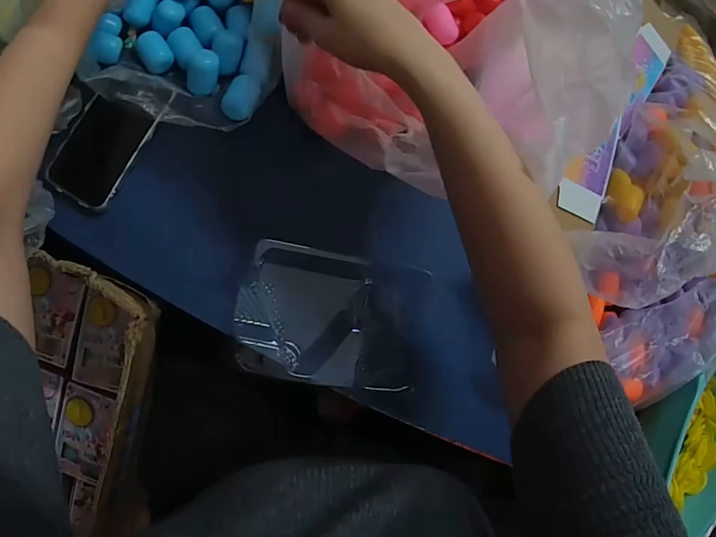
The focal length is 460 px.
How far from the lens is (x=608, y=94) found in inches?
11.38

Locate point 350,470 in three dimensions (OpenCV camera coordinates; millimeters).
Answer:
(0, 155, 333)

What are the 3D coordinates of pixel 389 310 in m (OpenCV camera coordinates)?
(0.033, 0.044, 0.480)

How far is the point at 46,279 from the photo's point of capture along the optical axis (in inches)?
25.24

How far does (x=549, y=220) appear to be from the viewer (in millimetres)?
318

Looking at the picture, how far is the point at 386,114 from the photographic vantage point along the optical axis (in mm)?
407

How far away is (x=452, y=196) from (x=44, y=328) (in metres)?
0.683

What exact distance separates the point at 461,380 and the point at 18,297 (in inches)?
17.20

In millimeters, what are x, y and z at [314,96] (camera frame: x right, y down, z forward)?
(-37, -155, 398)

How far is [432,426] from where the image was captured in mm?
501

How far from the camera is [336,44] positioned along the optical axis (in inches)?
11.15

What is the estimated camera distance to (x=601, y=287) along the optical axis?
1.885 ft

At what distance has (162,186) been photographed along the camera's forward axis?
407mm

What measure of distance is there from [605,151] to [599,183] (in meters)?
0.040

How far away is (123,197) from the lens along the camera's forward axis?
39.6 centimetres
